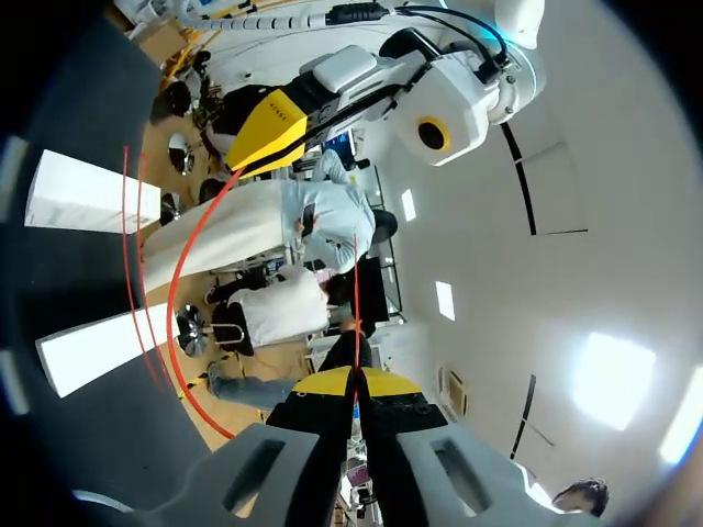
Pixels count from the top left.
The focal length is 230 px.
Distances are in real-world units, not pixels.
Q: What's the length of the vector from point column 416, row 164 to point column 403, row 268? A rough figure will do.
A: About 2.7 meters, straight-line.
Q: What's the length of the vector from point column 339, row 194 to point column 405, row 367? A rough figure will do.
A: About 4.4 meters, straight-line.
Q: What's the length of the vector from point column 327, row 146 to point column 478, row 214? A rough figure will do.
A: About 1.8 meters, straight-line.
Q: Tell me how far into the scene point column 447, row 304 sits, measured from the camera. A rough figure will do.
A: 3.5 meters or so.
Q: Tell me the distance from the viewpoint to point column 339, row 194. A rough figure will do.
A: Point column 339, row 194 sits about 0.9 meters away.
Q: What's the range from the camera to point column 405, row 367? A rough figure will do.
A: The camera is 4.5 meters from point column 405, row 367.
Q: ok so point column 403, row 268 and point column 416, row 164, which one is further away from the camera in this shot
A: It would be point column 403, row 268.
